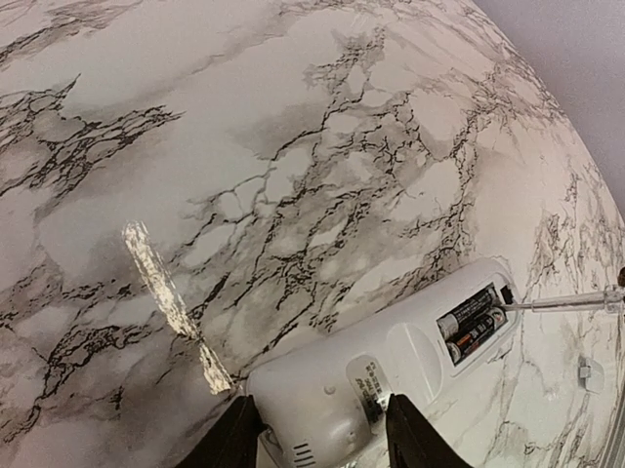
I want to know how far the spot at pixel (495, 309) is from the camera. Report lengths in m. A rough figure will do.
0.14 meters

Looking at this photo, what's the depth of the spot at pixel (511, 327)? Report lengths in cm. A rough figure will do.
14 centimeters

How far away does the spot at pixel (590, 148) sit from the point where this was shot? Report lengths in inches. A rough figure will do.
16 inches

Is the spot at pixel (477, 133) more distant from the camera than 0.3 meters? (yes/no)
no

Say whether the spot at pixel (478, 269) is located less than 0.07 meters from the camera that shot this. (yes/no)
no

